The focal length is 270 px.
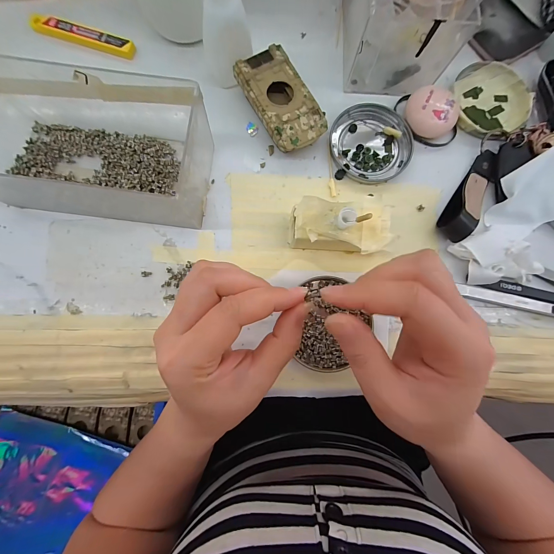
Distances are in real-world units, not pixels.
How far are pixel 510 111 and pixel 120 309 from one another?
426 millimetres

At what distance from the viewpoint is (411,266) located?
5.48 inches

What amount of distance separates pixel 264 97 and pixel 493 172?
0.748ft

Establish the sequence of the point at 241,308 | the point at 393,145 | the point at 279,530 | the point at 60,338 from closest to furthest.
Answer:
1. the point at 241,308
2. the point at 279,530
3. the point at 60,338
4. the point at 393,145

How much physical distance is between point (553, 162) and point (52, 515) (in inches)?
32.54

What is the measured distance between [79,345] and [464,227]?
34.0 centimetres

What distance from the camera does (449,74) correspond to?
0.276m

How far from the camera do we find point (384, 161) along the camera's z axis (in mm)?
262

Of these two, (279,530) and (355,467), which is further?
(355,467)

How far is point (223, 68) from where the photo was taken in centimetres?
25.5

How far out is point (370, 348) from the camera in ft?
0.444

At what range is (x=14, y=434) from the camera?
464mm

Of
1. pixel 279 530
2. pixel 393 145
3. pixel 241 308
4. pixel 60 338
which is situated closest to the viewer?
pixel 241 308

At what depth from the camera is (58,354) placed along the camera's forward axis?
0.220 m

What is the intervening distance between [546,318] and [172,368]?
0.320m

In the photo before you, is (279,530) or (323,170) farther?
(323,170)

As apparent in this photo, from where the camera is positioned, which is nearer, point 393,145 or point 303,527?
point 303,527

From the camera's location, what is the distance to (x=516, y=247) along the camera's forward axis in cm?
23.0

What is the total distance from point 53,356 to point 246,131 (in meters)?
0.262

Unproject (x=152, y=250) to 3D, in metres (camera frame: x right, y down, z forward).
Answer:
(-0.113, -0.024, 0.242)

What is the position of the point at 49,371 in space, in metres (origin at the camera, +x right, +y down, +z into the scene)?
(-0.186, 0.078, 0.219)

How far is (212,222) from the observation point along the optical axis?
0.812 feet

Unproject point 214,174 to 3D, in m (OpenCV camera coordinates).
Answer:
(-0.060, -0.097, 0.253)
